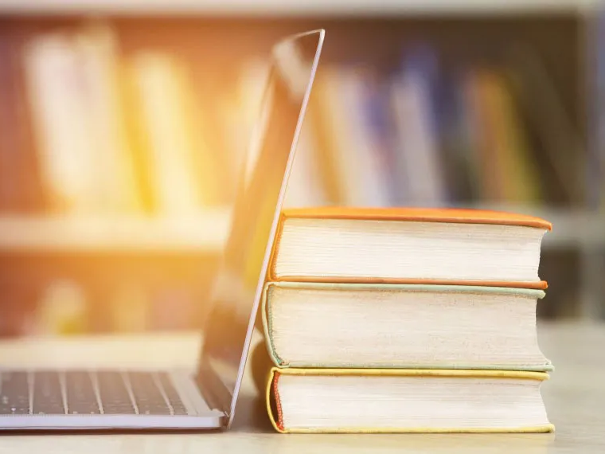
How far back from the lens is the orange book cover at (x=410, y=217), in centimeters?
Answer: 72.8 centimeters
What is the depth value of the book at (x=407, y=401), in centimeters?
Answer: 73.2 centimeters
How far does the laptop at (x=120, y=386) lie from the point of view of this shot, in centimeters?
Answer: 80.6 centimeters
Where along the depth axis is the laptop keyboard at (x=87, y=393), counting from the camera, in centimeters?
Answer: 78.2 centimeters
